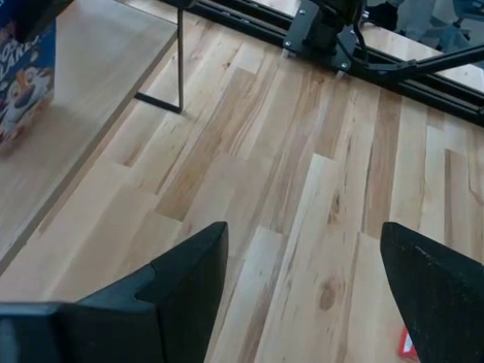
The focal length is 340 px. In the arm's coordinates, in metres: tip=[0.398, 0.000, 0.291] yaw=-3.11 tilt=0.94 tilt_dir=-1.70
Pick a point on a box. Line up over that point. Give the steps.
Box: pixel (0, 69)
Going straight down, the gripper lands at: (228, 348)
Error right in the picture ≈ -0.171 m
Error up in the picture ≈ 0.125 m
Picture right, in the arm's axes = (cos(yaw), sin(yaw)) = (cos(-3.11), sin(-3.11)) = (-1.000, -0.032)
Picture up, in the arm's axes = (-sin(yaw), cos(yaw)) = (0.032, -1.000)
Move = error right × picture right + error up × picture up = -0.171 × (-1.000, -0.032) + 0.125 × (0.032, -1.000) = (0.175, -0.120) m
Target = tip + move = (0.398, 0.000) + (0.175, -0.120) = (0.573, -0.120) m
Distance to move = √(0.175² + (-0.120)²) = 0.212 m
Lined up to begin with (within 0.02 m)? 0.212 ≥ 0.02, so no
